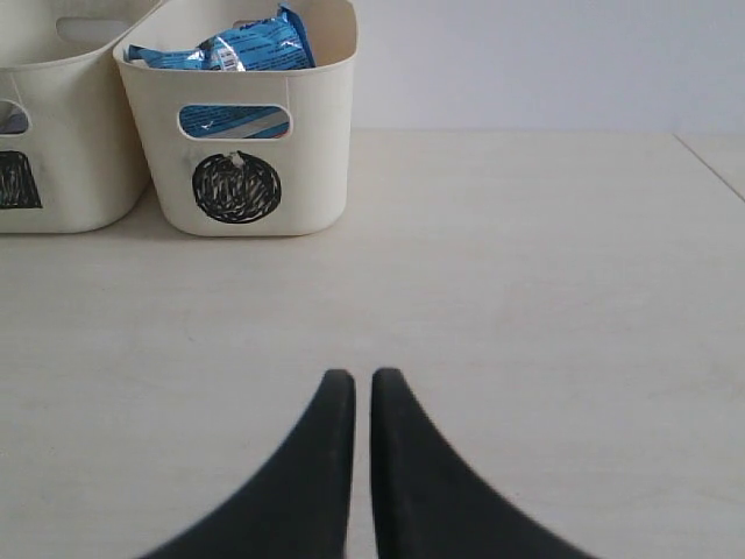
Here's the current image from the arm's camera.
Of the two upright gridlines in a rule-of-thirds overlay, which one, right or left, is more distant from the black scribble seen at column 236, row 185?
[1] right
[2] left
1
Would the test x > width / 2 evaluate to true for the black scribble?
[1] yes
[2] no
2
